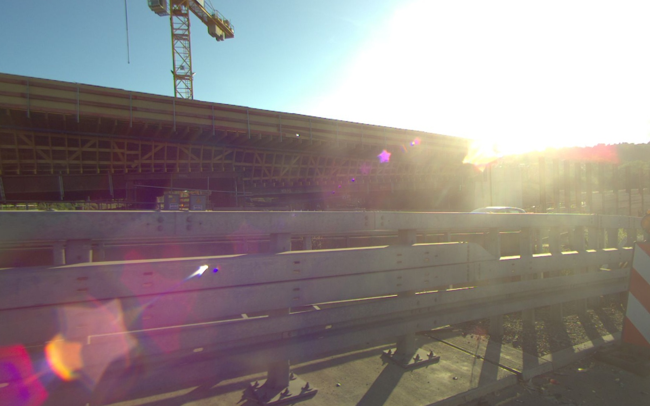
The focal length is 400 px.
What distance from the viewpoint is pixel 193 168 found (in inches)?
846

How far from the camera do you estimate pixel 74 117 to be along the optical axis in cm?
1617

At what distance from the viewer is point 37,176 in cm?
1719

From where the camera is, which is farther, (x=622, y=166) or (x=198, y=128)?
(x=622, y=166)

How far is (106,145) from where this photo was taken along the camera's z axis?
723 inches

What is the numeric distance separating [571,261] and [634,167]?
2072 inches

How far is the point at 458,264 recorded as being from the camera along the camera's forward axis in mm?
3833

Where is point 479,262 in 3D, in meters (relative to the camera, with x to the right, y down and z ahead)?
(1.52, 0.56, 3.99)

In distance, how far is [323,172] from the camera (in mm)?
28104

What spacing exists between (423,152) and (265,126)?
11635 millimetres

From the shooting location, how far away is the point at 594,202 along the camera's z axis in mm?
40614

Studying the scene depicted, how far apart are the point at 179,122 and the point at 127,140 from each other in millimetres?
4715

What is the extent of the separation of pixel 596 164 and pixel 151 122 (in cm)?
4237

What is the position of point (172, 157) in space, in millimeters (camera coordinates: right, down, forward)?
(-7747, -2239, 19965)

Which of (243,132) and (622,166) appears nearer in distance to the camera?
(243,132)

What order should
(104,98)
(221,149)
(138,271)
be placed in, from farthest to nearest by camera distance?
(221,149)
(104,98)
(138,271)

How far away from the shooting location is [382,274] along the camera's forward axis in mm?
3294

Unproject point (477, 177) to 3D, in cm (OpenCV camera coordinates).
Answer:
(1202, -195, 3179)

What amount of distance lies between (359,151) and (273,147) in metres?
6.16

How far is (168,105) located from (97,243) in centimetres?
1702

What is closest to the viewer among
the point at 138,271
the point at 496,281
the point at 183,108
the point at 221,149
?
the point at 496,281

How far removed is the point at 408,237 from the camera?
3.67 meters
